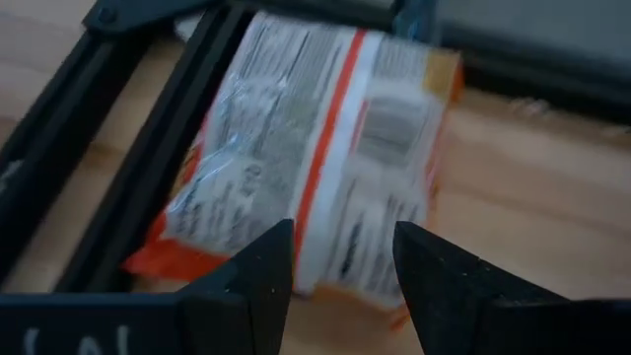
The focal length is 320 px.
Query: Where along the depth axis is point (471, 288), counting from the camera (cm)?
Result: Approximately 6 centimetres
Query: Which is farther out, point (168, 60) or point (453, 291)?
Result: Point (168, 60)
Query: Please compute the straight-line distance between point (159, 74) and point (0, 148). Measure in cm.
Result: Approximately 7 centimetres
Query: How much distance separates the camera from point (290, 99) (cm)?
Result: Approximately 13 centimetres
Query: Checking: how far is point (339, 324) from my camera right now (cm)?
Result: Approximately 13 centimetres
